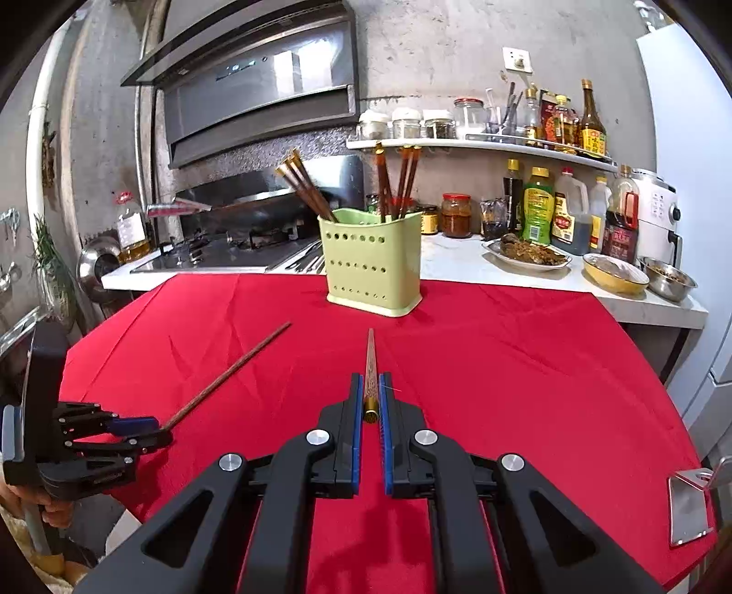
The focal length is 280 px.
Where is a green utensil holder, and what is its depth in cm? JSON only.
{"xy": [372, 258], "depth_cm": 37.3}
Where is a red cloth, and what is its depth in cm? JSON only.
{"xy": [537, 374], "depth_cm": 26.5}
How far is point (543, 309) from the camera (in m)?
0.385
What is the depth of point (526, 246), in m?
0.597
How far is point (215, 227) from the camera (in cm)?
101.3
